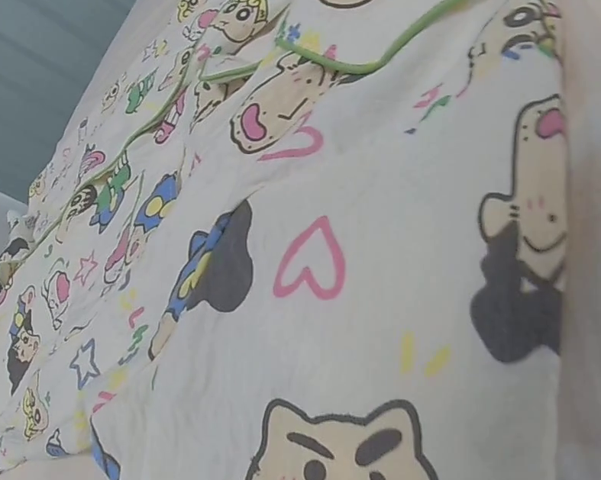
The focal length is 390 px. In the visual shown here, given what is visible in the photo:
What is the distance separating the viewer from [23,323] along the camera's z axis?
27.0cm

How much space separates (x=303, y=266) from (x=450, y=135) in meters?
0.049

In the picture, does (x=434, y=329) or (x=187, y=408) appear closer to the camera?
(x=434, y=329)

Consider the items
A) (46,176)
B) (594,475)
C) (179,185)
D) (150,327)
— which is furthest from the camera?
(46,176)

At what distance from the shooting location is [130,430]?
0.380 ft

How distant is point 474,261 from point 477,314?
0.44 inches

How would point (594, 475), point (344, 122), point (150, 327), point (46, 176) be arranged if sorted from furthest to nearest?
point (46, 176) > point (150, 327) > point (344, 122) > point (594, 475)

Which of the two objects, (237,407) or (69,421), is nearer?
(237,407)

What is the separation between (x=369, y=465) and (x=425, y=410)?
0.058 ft

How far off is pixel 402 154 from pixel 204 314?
70mm

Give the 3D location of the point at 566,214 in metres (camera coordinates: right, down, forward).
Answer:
(0.055, -0.008, 0.074)

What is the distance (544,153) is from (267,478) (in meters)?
0.101

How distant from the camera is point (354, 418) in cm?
8.2

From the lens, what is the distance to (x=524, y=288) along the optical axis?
0.233ft

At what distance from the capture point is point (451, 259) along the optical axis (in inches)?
3.19

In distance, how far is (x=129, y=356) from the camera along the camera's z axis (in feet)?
0.460

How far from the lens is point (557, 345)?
64 mm

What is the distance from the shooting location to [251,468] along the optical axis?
0.088m

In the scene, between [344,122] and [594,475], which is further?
[344,122]

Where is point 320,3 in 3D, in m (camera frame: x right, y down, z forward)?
(0.005, -0.086, 0.140)

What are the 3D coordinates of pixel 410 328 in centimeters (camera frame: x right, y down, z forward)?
(2.4, 1.9, 8.1)

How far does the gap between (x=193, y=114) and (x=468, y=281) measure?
0.169 meters

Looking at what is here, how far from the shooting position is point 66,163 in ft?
1.679
